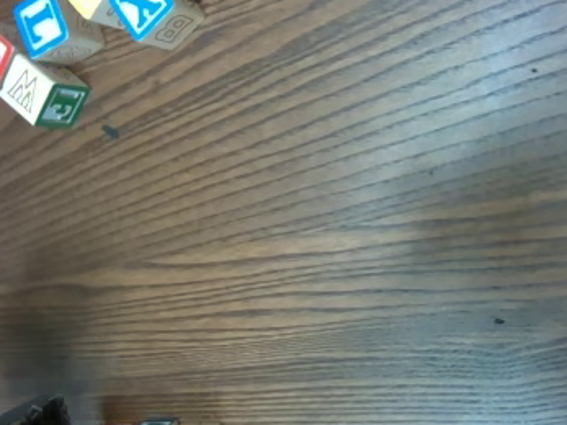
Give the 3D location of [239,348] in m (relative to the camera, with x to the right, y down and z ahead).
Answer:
(-0.026, 0.082, 0.318)

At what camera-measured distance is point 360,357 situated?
289mm

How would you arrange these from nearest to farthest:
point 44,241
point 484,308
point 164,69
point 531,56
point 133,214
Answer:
point 531,56
point 484,308
point 164,69
point 133,214
point 44,241

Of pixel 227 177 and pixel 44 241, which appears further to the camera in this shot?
pixel 44 241

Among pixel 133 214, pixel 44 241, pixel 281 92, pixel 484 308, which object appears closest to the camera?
pixel 484 308

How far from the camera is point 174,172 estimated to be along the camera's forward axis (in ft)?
1.042

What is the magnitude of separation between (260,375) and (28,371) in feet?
0.599

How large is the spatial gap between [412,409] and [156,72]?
0.781 ft

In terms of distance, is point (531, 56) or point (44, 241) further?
point (44, 241)

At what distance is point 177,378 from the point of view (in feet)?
1.109

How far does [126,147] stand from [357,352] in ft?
0.596

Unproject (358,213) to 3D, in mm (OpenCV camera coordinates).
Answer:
(40, 1, 278)

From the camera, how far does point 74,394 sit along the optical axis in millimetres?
373

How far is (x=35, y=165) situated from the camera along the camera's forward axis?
1.171 feet

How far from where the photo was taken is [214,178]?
0.308 metres

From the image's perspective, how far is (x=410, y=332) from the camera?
10.87 inches

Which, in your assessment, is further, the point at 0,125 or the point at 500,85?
the point at 0,125

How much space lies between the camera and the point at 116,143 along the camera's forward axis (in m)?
0.330

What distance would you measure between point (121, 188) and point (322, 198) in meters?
0.129

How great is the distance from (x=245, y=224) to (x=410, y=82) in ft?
0.390

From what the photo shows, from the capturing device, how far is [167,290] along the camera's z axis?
0.331 metres

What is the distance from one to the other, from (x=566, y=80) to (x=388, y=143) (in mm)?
87

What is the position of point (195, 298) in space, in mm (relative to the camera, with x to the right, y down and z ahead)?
(-52, 52, 324)
